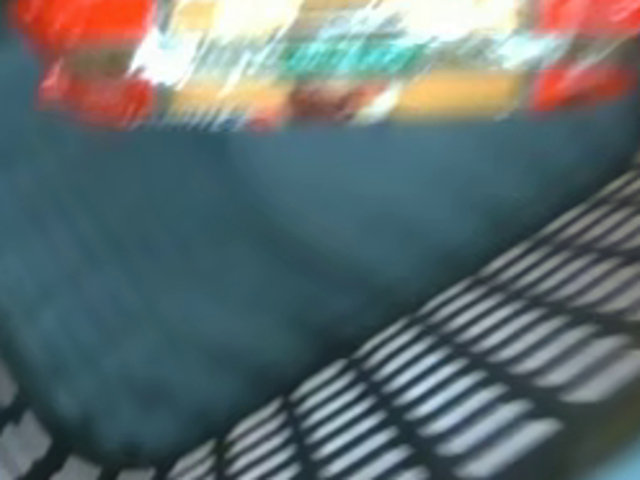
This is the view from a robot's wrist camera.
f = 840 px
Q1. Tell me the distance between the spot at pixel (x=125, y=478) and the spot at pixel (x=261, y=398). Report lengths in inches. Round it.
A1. 3 inches

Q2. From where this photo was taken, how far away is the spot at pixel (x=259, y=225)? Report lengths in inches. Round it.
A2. 17 inches

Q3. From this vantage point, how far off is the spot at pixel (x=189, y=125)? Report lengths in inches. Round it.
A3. 17 inches

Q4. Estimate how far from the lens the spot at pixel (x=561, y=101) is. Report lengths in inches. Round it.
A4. 17 inches

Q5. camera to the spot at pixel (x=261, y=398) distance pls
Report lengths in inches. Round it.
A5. 17 inches

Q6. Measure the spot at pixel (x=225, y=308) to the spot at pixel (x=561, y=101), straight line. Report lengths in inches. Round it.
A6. 8 inches

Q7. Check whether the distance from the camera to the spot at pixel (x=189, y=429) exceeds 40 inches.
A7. No

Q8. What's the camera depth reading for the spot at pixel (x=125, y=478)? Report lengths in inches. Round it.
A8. 16 inches

